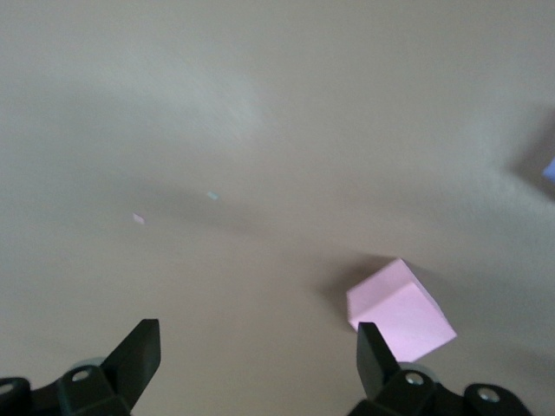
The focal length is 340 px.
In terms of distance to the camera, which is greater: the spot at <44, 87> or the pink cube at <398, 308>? Farther: the spot at <44, 87>
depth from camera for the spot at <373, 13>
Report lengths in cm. Approximately 29.3cm.
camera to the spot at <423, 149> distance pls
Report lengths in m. Its depth is about 0.309m.
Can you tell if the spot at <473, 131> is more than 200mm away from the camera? yes
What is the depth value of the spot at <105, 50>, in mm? The spot at <105, 50> sits about 335mm away.
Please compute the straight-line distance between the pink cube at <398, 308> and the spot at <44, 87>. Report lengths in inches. Close to 16.3in.
